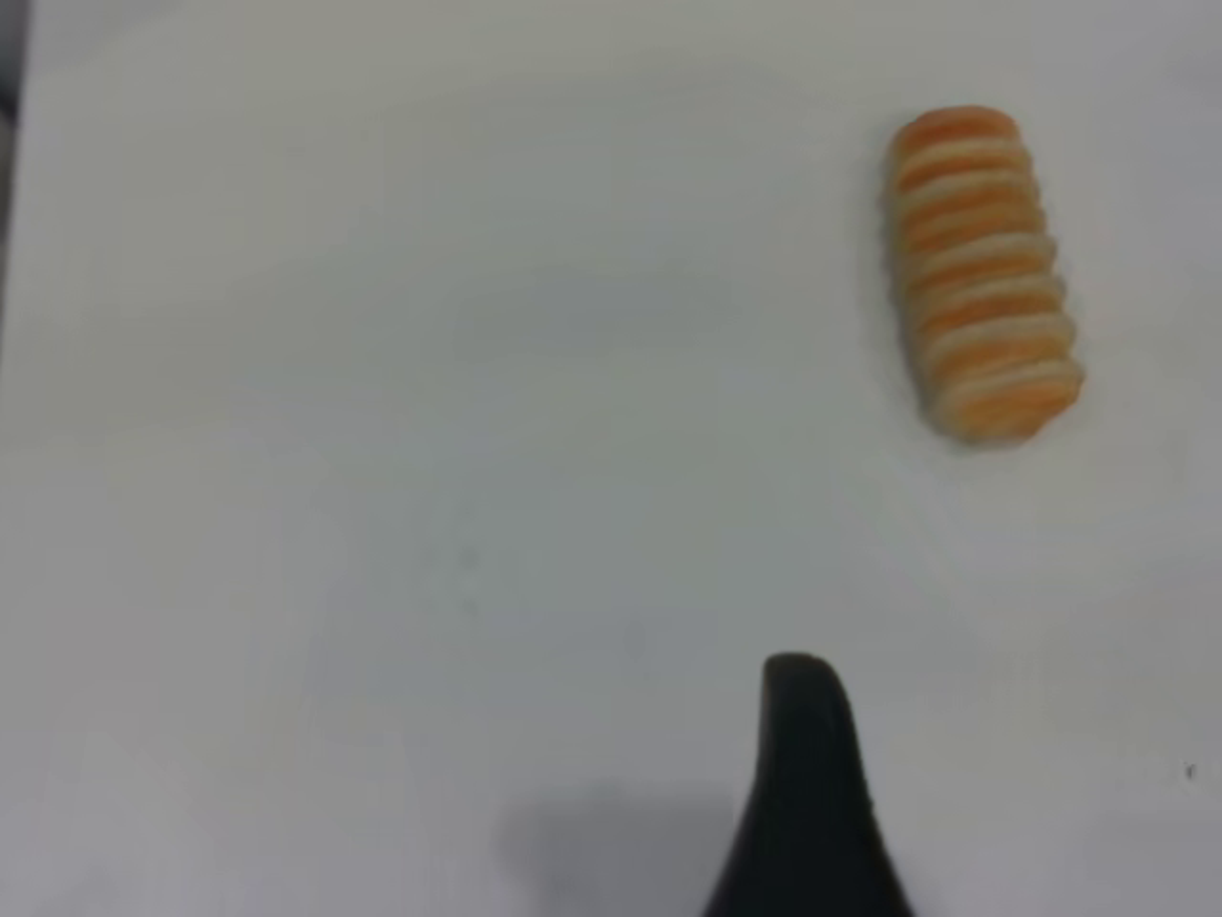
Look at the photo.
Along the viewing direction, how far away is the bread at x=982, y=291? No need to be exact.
47cm
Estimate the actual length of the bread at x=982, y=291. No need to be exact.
15cm
